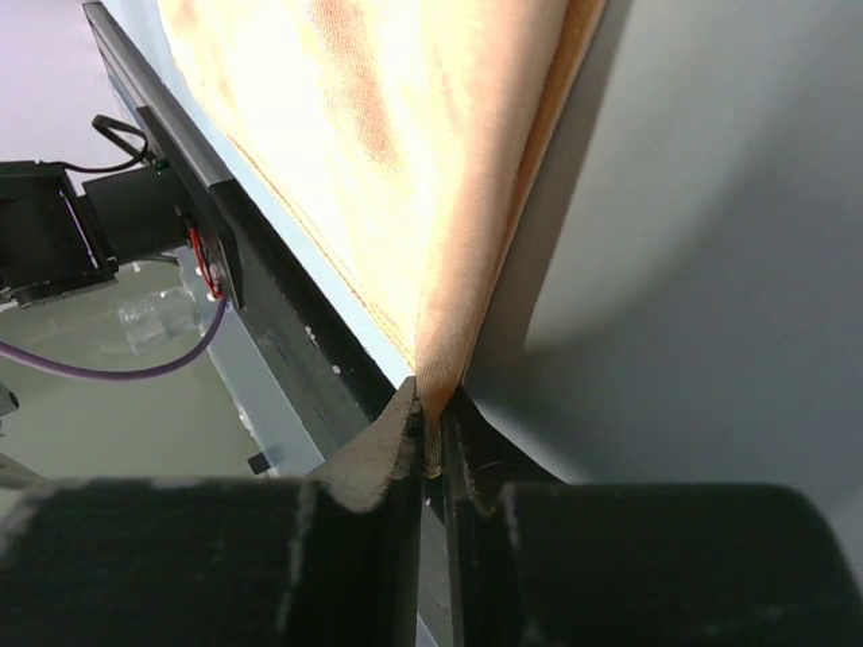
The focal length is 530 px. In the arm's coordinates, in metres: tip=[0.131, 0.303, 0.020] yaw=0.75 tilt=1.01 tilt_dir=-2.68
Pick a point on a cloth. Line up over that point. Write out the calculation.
Cloth: pixel (405, 162)
Spot straight below the gripper: (451, 367)
Gap right in the picture ≈ -0.013 m
Gap up in the picture ≈ 0.057 m
Picture right, in the arm's axes = (cos(yaw), sin(yaw)) = (cos(0.75), sin(0.75)) = (0.732, 0.682)
Picture up, in the arm's axes = (-sin(yaw), cos(yaw)) = (-0.682, 0.732)
Move = gap right × picture right + gap up × picture up = -0.013 × (0.732, 0.682) + 0.057 × (-0.682, 0.732) = (-0.048, 0.033) m
Goal = tip + move = (0.131, 0.303) + (-0.048, 0.033) = (0.083, 0.336) m
Length of the move = √((-0.048)² + 0.033²) = 0.058 m
Already lined up (within 0.02 m)? 0.058 ≥ 0.02, so no
